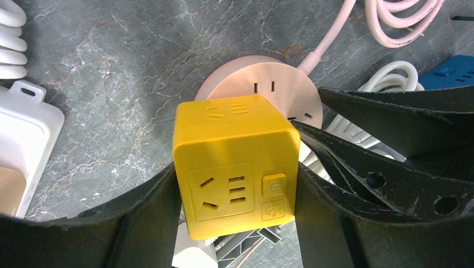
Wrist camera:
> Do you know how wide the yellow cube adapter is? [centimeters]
Close to 5.7 centimetres.
